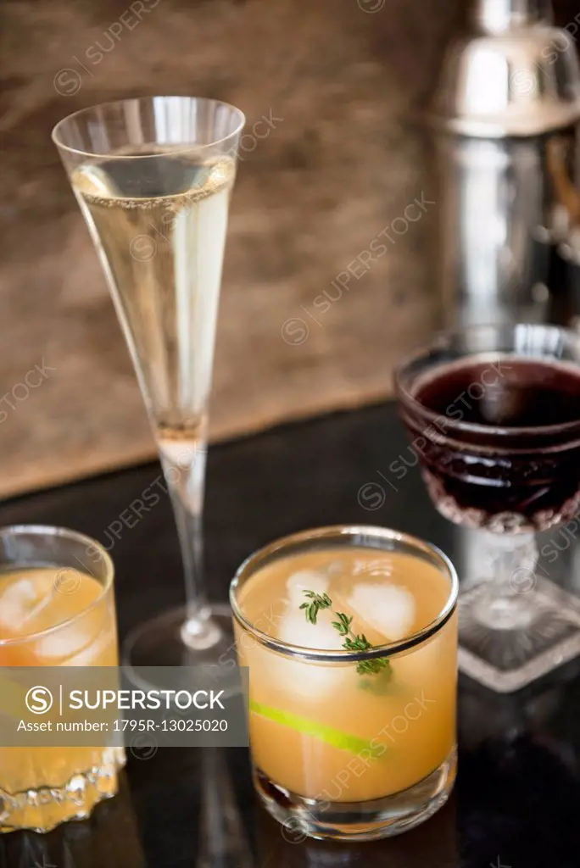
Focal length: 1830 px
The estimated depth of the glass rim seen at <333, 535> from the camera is 0.686 metres.
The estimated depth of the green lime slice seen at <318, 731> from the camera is 0.628 metres.
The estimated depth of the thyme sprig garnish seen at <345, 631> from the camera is 0.631 metres.
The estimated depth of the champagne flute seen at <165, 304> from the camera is 0.698 metres.
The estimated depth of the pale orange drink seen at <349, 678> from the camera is 0.619 metres.
